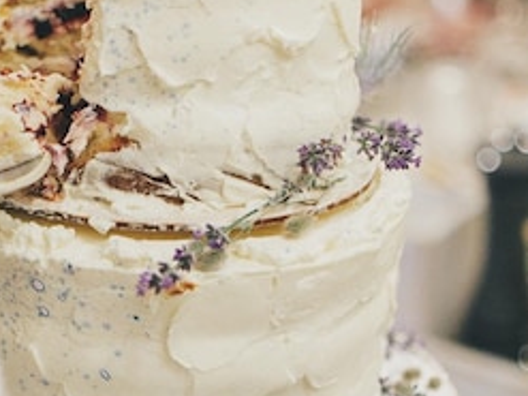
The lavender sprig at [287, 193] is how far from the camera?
102.4 cm.
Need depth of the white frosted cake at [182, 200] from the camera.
103.0 cm.
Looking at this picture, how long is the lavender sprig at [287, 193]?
15.0 cm.
